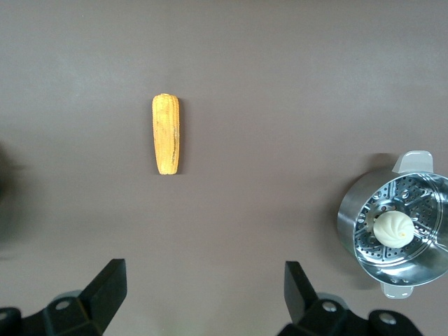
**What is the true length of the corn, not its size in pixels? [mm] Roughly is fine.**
151

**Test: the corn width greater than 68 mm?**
nope

